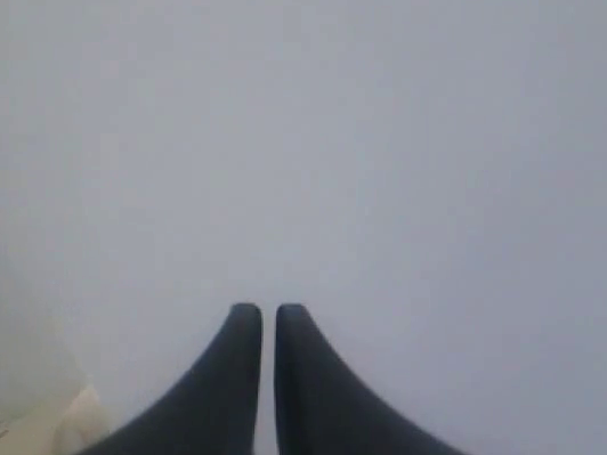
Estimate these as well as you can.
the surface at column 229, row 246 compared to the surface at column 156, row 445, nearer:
the surface at column 156, row 445
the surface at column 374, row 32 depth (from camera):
47 cm
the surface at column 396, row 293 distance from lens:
50 cm
